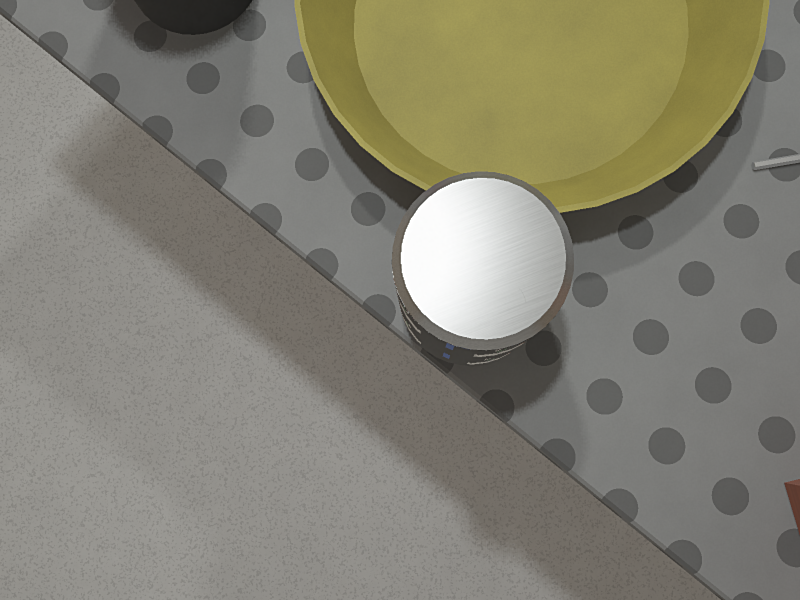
**How far is the can @ 480,266 from the spot at 665,56?
(a) 205 millimeters
(b) 295 millimeters**
a

**Please report the distance between the lens and the can @ 480,266.
(a) 620 millimeters
(b) 1191 millimeters
(c) 168 millimeters
(d) 322 millimeters**
d

**dist the spot at 541,218 to the spot at 195,289?
(a) 1034 millimeters
(b) 488 millimeters
(c) 231 millimeters
(d) 109 millimeters**
a

**Between the spot at 665,56 and the spot at 107,177, which is at greater depth?
(a) the spot at 665,56
(b) the spot at 107,177**
b

